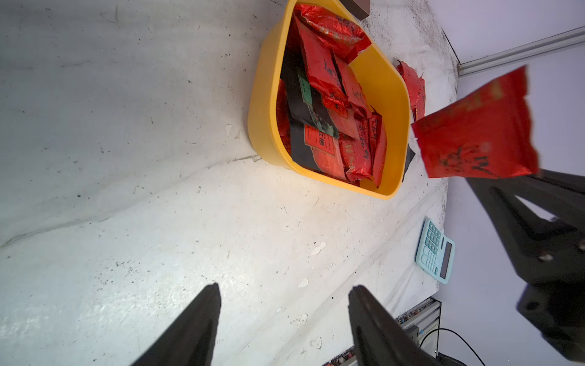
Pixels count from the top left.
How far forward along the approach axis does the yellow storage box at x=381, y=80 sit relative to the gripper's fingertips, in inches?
Around 10.2 in
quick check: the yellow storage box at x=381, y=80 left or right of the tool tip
Right
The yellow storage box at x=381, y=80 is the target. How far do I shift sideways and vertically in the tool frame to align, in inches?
Right: 5.3 in, then up: 2.9 in
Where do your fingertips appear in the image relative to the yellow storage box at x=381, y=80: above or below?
Below
